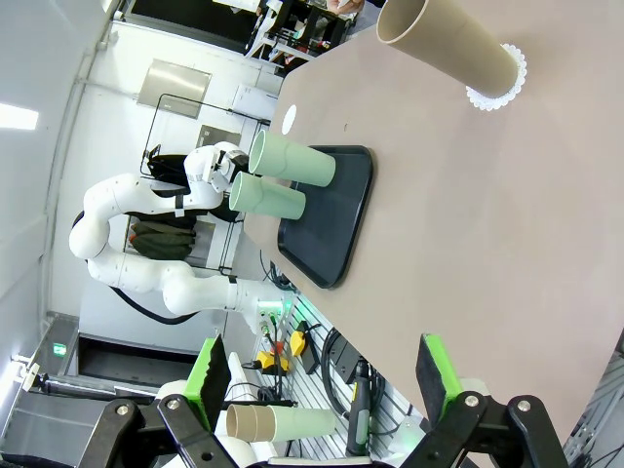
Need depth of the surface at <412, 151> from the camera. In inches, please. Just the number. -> 19.5
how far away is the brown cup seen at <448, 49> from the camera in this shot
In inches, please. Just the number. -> 11.5
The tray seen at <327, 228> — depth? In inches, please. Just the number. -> 27.0
